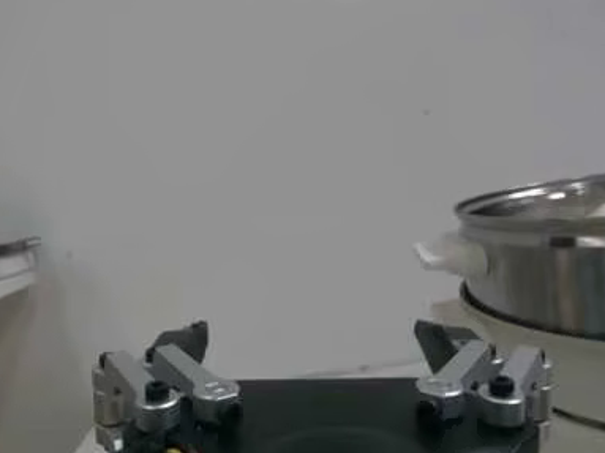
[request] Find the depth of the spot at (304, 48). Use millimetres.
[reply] 652
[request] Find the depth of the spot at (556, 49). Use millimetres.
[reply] 661
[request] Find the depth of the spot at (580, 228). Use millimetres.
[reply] 311
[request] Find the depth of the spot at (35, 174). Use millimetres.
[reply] 662
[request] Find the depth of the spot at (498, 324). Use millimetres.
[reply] 367
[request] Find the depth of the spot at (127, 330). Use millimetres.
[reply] 690
